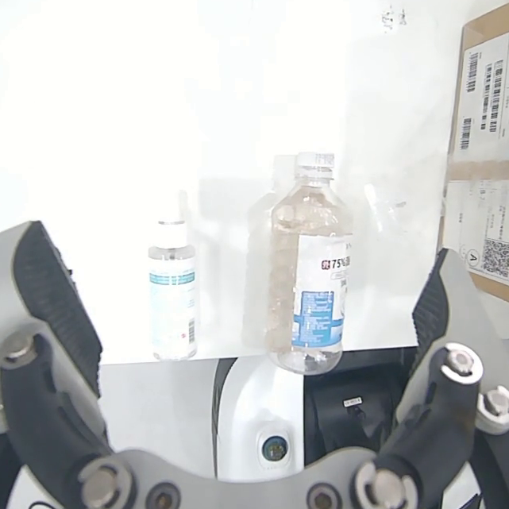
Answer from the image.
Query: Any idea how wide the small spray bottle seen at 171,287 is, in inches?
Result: My estimate is 1.5 inches.
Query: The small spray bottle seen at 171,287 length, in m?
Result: My estimate is 0.131 meters.
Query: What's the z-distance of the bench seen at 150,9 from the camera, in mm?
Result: Estimated at 295 millimeters.
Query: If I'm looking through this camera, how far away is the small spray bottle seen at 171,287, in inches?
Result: It's about 11.9 inches away.
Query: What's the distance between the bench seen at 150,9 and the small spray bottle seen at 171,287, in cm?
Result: ~22.0 centimeters
